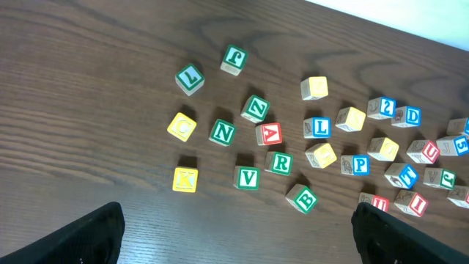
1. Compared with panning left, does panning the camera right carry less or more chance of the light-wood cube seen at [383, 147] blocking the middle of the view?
More.
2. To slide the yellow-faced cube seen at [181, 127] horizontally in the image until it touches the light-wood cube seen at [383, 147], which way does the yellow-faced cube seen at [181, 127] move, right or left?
Right.
